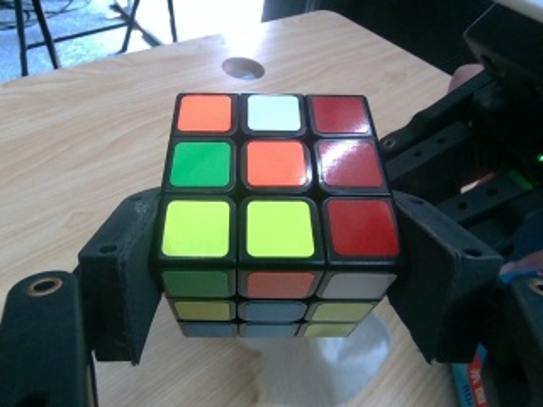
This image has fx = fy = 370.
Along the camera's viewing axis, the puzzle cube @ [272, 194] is 80 mm out.
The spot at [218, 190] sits 80 mm from the camera.
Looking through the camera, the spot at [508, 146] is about 141 mm away.
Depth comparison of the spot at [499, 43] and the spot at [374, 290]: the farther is the spot at [499, 43].
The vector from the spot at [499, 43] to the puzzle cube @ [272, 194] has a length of 95 mm.
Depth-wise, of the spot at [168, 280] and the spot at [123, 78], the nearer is the spot at [168, 280].
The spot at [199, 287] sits 79 mm from the camera.
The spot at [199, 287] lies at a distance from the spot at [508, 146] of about 124 mm.
